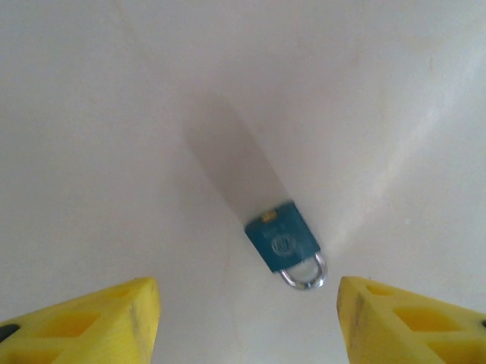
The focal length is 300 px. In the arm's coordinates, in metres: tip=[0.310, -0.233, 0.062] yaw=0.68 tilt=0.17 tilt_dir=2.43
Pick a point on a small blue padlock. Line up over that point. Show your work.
Small blue padlock: pixel (282, 243)
Going straight down, the gripper lands at: (250, 242)
Error right in the picture ≈ 0.014 m
Error up in the picture ≈ -0.001 m
Picture right, in the arm's axes = (cos(yaw), sin(yaw)) = (cos(0.68), sin(0.68)) = (0.778, 0.629)
Picture up, in the arm's axes = (-sin(yaw), cos(yaw)) = (-0.629, 0.778)
Move = error right * picture right + error up * picture up = 0.014 * (0.778, 0.629) + (-0.001) * (-0.629, 0.778) = (0.012, 0.008) m
New position = tip + move = (0.310, -0.233) + (0.012, 0.008) = (0.322, -0.225) m
Distance to move = sqrt(0.012^2 + 0.008^2) = 0.014 m
Lined up to begin with (within 0.02 m)? 0.014 < 0.02, so yes
